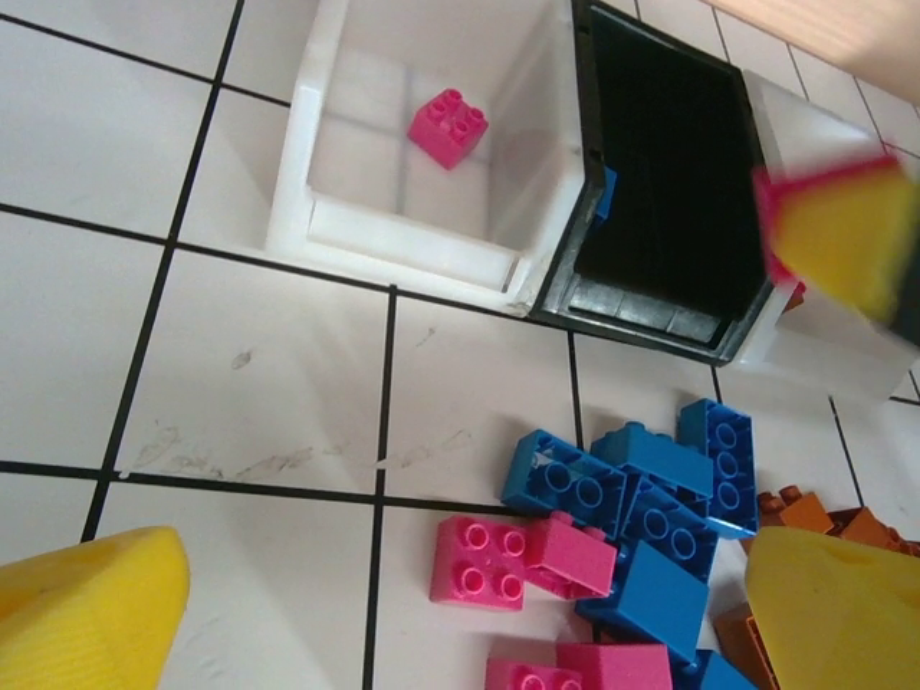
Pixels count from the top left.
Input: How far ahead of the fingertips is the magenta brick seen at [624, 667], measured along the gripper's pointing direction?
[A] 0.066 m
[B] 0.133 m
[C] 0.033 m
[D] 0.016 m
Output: [A] 0.066 m
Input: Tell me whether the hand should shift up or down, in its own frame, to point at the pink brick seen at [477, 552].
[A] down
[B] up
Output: [A] down
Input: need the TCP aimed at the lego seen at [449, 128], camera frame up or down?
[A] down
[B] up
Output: [B] up
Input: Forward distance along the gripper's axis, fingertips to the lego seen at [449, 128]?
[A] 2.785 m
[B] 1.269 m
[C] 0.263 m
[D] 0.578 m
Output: [C] 0.263 m
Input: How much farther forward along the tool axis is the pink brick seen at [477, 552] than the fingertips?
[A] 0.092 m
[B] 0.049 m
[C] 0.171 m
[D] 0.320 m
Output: [A] 0.092 m
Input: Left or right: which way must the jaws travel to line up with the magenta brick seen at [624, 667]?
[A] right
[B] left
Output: [A] right
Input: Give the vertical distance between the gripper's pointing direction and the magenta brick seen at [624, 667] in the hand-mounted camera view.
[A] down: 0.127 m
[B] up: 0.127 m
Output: [A] down: 0.127 m
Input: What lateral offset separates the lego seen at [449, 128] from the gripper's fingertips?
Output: left: 0.007 m
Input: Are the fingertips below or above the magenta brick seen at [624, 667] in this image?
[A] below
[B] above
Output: [B] above
